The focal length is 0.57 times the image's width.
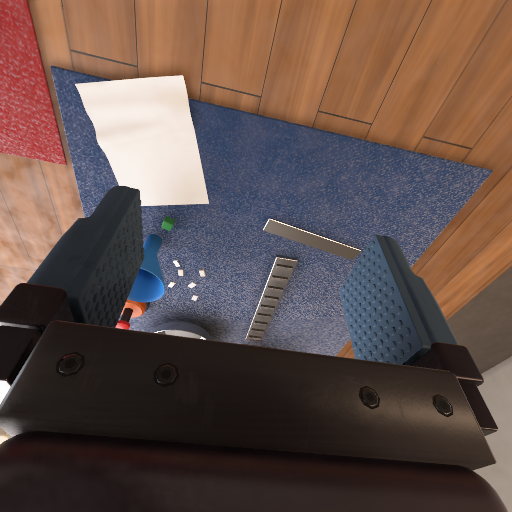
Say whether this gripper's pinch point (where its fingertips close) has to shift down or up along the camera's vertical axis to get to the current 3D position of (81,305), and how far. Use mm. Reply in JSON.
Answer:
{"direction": "down", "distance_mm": 17}

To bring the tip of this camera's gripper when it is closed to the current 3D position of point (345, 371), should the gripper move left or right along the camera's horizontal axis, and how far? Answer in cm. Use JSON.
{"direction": "right", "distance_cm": 2.1}

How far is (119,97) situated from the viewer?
17.57 inches

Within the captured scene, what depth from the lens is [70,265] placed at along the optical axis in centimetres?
8.0

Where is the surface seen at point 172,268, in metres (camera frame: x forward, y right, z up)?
(0.708, -0.197, -0.030)

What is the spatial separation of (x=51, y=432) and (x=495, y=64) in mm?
595

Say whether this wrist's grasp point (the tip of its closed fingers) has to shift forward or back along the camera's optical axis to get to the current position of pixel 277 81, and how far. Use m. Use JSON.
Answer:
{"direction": "forward", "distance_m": 0.303}

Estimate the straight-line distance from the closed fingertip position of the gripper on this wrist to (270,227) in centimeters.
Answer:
48.0

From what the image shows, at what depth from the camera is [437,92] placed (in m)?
0.441

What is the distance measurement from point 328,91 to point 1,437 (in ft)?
6.795

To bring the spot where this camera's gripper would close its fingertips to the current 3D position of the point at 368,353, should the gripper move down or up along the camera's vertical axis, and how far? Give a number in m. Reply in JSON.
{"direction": "down", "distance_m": 0.041}

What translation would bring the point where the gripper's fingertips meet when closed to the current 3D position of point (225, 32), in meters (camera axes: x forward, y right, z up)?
(0.264, -0.039, 0.291)

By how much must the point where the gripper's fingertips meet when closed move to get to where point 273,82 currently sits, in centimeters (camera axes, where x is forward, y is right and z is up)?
(30.4, 2.6, 24.8)

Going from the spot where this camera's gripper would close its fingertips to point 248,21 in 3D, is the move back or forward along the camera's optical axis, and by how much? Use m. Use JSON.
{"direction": "forward", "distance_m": 0.256}

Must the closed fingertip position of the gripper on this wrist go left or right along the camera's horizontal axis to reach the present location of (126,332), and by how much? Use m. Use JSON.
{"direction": "left", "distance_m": 0.027}

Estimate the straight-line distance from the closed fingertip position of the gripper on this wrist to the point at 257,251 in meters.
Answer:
0.532

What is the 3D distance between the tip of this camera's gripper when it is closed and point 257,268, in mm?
572

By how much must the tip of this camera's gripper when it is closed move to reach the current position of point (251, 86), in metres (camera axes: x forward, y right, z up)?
(0.309, -0.006, 0.245)

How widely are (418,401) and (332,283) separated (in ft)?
2.247

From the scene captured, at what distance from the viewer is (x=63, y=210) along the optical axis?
1.983ft
